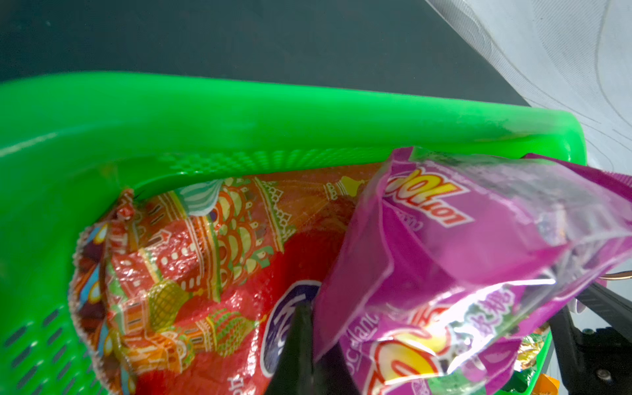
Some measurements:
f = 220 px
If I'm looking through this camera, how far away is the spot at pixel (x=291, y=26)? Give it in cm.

15.3

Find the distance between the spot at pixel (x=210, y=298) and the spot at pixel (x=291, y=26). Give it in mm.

167

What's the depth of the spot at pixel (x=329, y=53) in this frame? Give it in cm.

16.8

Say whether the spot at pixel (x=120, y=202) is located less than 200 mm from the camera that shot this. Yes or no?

Yes.

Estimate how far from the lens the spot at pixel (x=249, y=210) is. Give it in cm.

12.0

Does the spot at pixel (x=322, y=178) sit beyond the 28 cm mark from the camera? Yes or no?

No.

